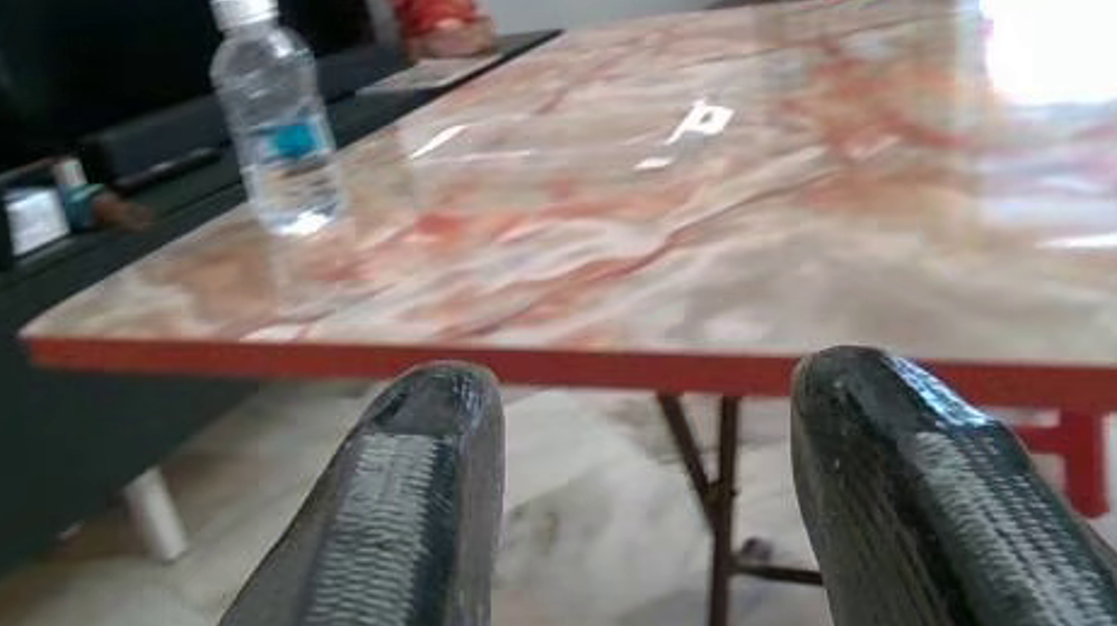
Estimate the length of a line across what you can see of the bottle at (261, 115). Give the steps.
True span ~ 5.2 cm
Endpoints: (230, 123), (319, 101)
Span in pixels = sqrt((319 - 230)**2 + (123 - 101)**2) = 92 px
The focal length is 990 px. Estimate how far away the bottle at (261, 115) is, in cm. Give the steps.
Distance = focal length * true span / span in pixels = 990 * 5.2 / 92 = 56.0 cm
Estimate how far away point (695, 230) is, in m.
0.470
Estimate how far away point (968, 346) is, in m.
0.327
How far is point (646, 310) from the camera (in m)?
0.392
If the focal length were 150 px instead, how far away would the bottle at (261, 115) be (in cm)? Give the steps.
Distance = focal length * true span / span in pixels = 150 * 5.2 / 92 = 8.5 cm
